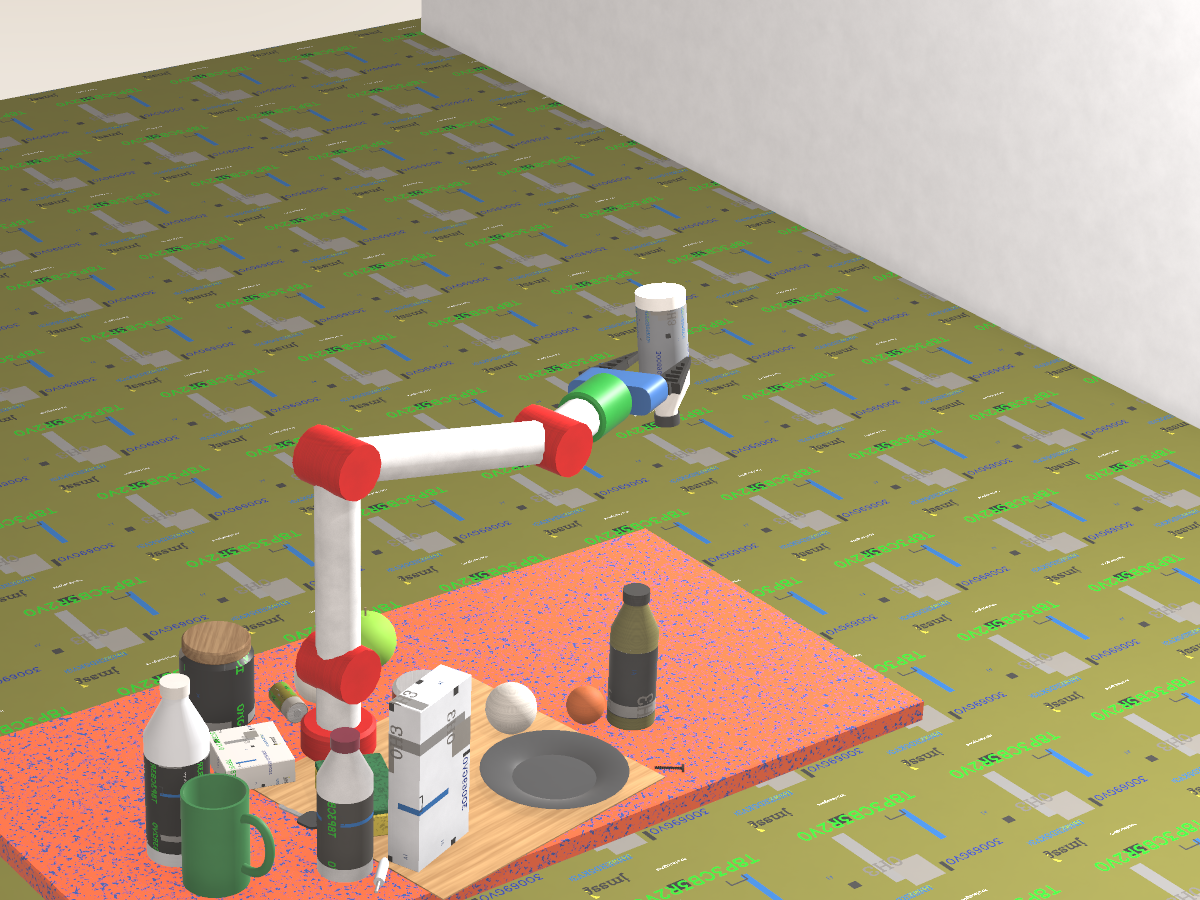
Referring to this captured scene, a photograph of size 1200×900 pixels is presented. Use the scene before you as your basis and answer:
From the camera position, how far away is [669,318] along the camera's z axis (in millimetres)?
3540

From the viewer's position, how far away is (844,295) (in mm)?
6905

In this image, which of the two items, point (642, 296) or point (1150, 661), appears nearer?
point (642, 296)

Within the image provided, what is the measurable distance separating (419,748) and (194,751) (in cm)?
22.5

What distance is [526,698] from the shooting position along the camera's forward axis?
11.015 ft

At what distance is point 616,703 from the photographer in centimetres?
339.3

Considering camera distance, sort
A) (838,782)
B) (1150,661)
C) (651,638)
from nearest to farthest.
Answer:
(651,638)
(838,782)
(1150,661)

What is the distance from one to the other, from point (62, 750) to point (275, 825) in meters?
0.276

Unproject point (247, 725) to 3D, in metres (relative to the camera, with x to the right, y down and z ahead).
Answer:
(-0.379, 0.296, 3.323)

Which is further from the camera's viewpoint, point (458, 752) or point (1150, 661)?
point (1150, 661)

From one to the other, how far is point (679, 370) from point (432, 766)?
2.115 feet

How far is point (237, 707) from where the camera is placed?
3.350 metres

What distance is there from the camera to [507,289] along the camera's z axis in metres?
6.866

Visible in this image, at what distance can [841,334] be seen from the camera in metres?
6.708

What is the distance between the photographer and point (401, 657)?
11.578 ft

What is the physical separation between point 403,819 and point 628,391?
597 millimetres

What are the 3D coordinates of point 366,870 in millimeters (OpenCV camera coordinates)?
(-236, 424, 3122)
